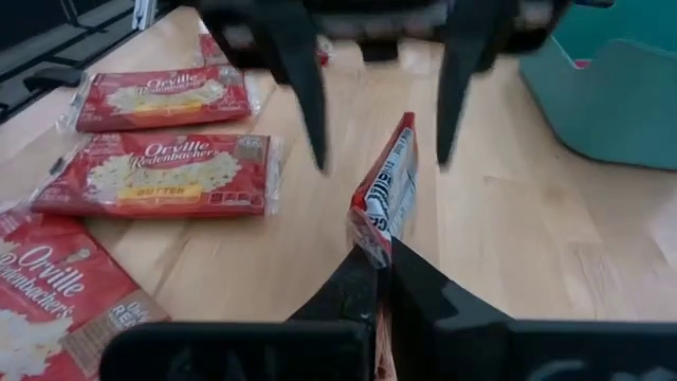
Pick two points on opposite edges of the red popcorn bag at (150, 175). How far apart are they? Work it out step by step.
Physical size ≈ 17.6 cm
Endpoints: (51, 175), (278, 175)
Size in pixels = 278 − 51 = 227 px
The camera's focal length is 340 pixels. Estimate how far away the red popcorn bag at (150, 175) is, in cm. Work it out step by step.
Distance from the camera = focal length × physical size / size in pixels = 340 × 17.6 / 227 = 26.4 cm
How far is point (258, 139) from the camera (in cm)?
32.5
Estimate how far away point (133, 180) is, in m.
0.270
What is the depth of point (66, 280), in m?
0.208
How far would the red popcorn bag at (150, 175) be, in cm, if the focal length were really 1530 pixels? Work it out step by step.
Distance from the camera = focal length × physical size / size in pixels = 1530 × 17.6 / 227 = 118.6 cm
